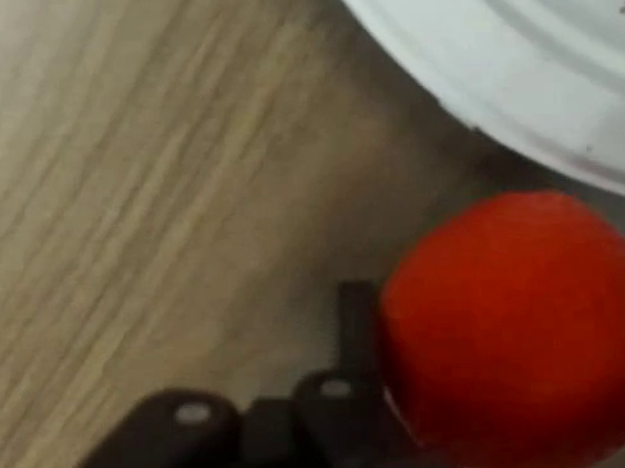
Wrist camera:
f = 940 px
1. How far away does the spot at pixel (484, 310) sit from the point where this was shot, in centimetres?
13.7 cm
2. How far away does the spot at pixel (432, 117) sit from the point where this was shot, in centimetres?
17.1 cm
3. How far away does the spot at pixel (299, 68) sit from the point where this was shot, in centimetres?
16.6 cm
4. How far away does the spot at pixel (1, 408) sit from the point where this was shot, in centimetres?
18.5 cm
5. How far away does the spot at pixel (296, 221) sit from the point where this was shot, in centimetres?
17.6 cm
